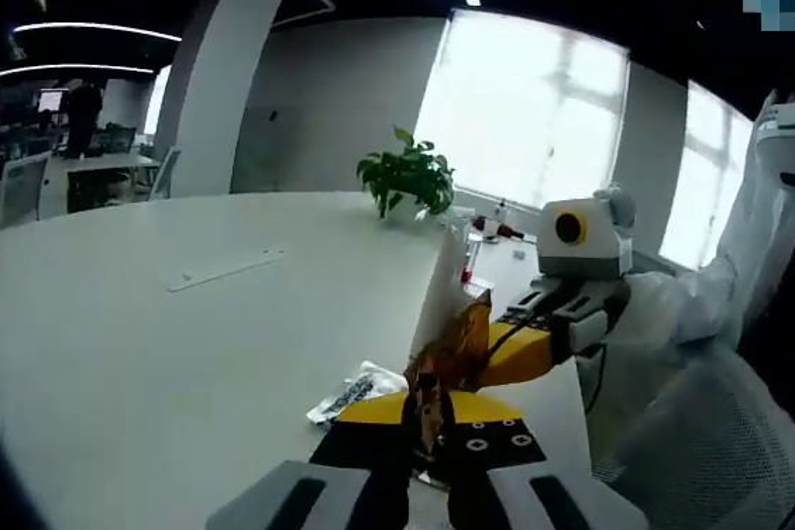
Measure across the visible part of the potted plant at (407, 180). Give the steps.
Physical span: about 31.2 cm
Edge pixels: (377, 210), (436, 153)
Apparent span = sqrt((436 - 377)^2 + (210 - 153)^2) = 82 px
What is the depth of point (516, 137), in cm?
233.9
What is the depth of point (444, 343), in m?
0.132
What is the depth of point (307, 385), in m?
0.266
